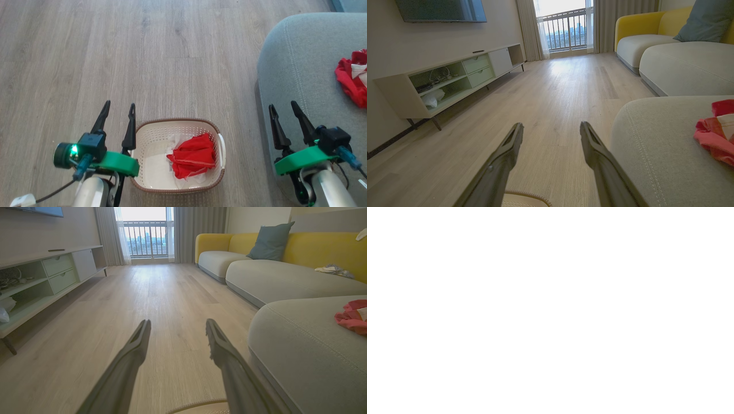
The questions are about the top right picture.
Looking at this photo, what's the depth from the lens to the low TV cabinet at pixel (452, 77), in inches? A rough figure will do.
53
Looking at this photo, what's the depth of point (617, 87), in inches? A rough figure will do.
56
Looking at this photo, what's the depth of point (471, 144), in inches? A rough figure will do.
38
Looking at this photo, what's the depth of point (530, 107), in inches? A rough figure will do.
52
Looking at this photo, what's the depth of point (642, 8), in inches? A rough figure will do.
109
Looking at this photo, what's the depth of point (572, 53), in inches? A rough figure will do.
135
